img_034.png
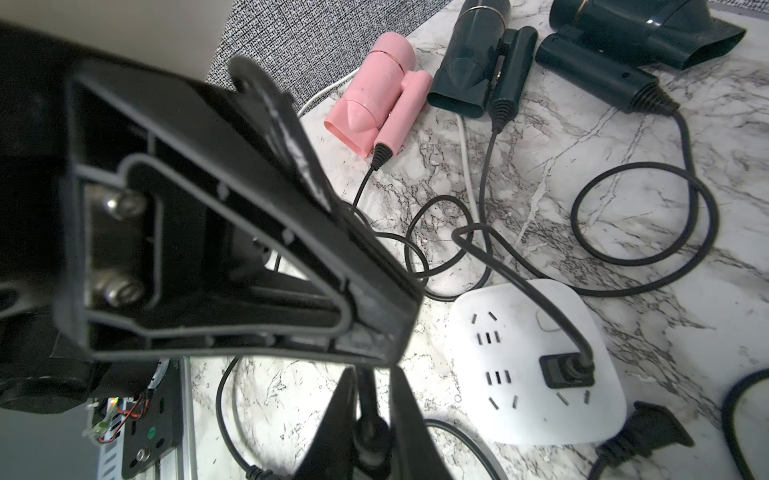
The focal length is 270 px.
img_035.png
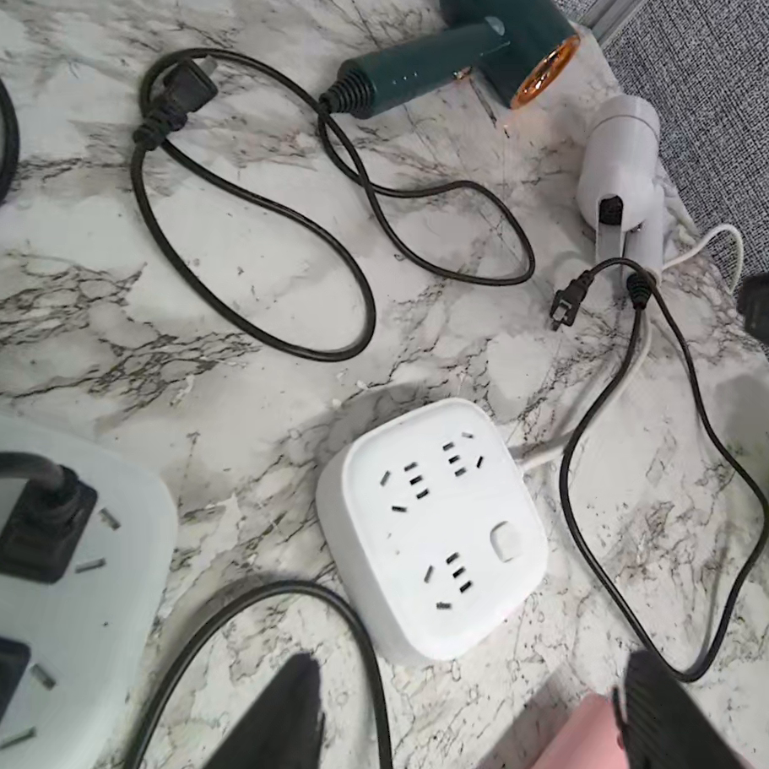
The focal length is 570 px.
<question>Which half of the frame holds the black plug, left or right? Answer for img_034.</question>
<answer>right</answer>
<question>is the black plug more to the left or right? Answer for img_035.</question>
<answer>left</answer>
